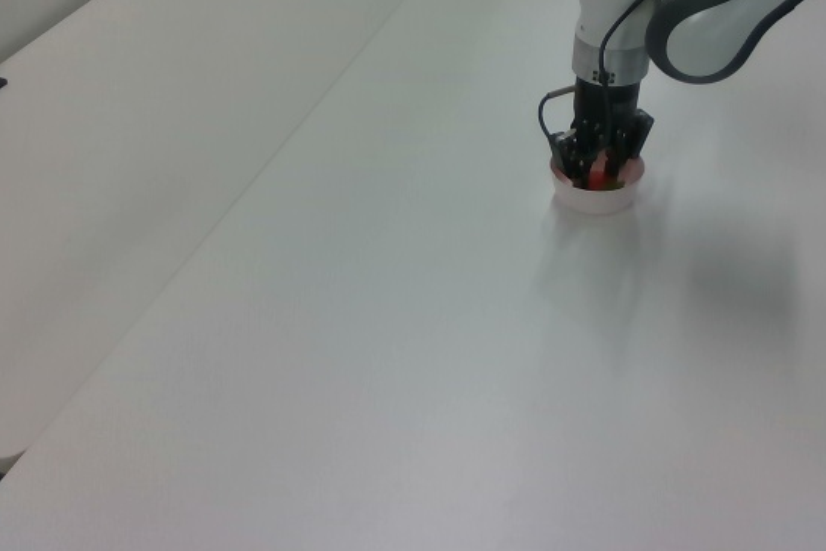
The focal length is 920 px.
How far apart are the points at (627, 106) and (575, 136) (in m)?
0.07
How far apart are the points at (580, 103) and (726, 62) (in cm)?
21.4
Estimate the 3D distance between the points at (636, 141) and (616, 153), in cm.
3.1
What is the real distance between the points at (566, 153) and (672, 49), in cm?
23.2
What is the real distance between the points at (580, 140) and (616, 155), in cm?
6.6
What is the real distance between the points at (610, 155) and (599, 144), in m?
0.06
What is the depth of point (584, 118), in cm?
108.3
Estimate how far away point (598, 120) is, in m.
1.07
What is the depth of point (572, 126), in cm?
110.6
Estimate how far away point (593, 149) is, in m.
1.11
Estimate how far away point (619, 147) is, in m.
1.13
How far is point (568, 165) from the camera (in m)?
1.11
